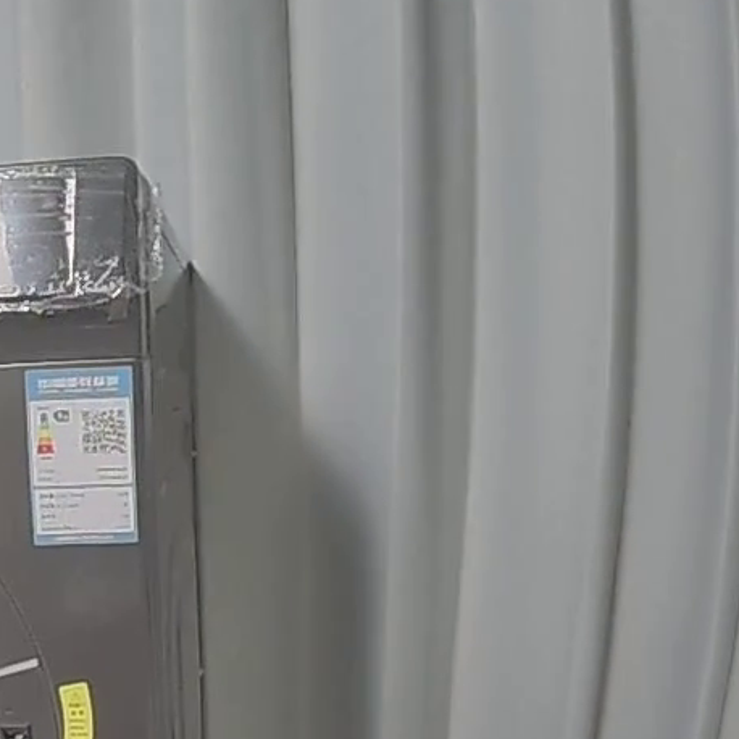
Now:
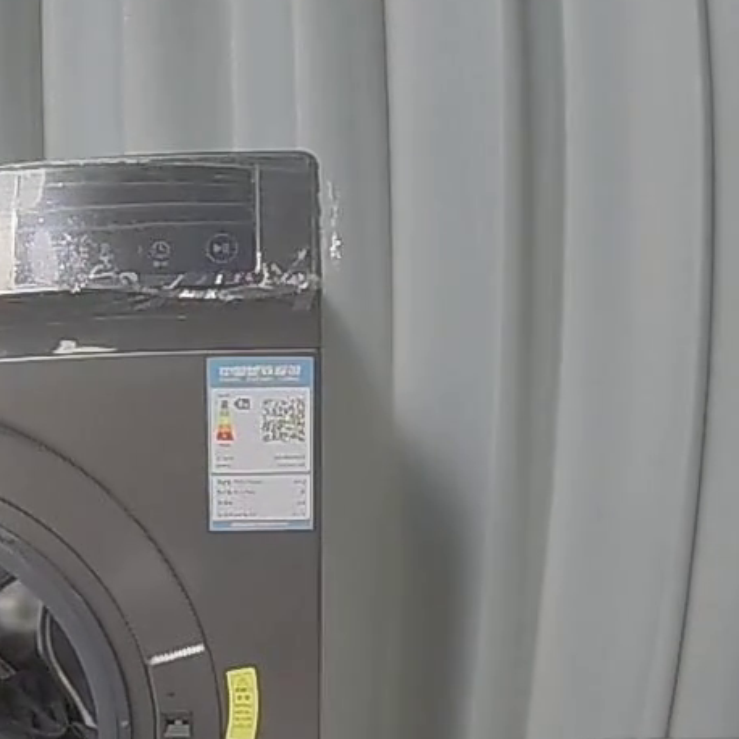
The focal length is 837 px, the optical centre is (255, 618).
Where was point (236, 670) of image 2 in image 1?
[69, 685]
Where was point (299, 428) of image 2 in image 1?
[119, 439]
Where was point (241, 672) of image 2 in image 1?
[74, 686]
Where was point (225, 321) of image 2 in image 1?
[43, 334]
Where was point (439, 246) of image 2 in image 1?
[342, 248]
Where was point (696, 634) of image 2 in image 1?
[619, 644]
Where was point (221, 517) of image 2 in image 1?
[46, 530]
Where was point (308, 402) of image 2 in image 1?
[133, 413]
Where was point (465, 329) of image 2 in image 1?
[368, 333]
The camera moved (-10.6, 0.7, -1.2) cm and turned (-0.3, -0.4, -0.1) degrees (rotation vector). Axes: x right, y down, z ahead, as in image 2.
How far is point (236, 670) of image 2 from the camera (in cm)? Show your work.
Same point in image 1: (69, 685)
Lens distortion: small
Corrected for the turn = (69, 685) rotated by (0.3, 0.4, 0.1) degrees = (75, 680)
Parallax in x = 75 − 236 = -161 px
Pixels from centre = 75 − 255 = -180 px
Depth = (focal length × move right − pixels from centre × move ahead) / parallax = (837 × (-10.6) − (-180) × (-1.2)) / (-161) = (-8872.2 − 216) / (-161) = -9088.2 / (-161) = 56.4 cm
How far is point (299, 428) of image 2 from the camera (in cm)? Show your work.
Same point in image 1: (119, 439)
Lens distortion: small
Corrected for the turn = (119, 439) rotated by (0.3, 0.4, 0.1) degrees = (125, 434)
Parallax in x = 125 − 299 = -174 px
Pixels from centre = 125 − 255 = -130 px
Depth = (focal length × move right − pixels from centre × move ahead) / parallax = (837 × (-10.6) − (-130) × (-1.2)) / (-174) = (-8872.2 − 156) / (-174) = -9028.2 / (-174) = 51.9 cm
